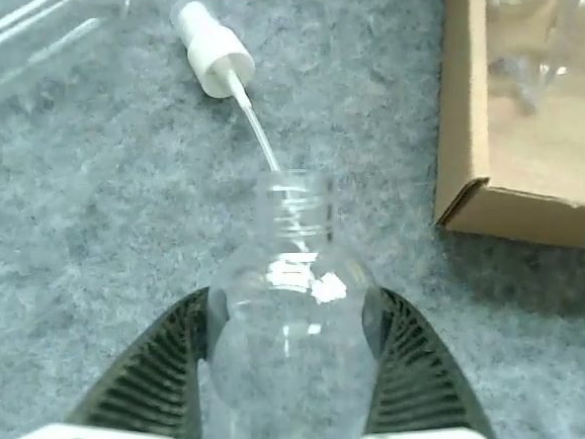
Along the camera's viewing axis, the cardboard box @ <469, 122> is 5.4 in out.
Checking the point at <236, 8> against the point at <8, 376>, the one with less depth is the point at <8, 376>.
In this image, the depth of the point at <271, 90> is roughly 7.5 in.
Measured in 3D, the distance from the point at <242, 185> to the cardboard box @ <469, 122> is 3.3 in.
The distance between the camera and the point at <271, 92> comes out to 7.5 in.
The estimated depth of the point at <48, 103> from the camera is 7.6 in.
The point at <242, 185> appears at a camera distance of 7.0 in.
